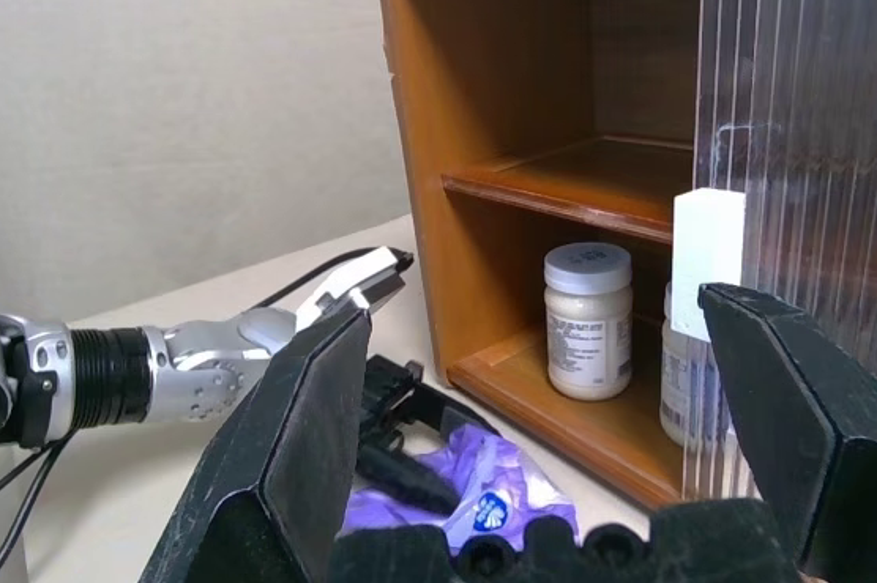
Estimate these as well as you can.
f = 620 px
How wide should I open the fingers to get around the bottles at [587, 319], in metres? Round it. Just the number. 0.05
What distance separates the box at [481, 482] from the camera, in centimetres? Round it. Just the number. 30
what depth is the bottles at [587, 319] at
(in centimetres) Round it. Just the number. 37
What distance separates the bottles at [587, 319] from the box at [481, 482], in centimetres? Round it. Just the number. 12
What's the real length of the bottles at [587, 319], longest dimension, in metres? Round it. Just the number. 0.10
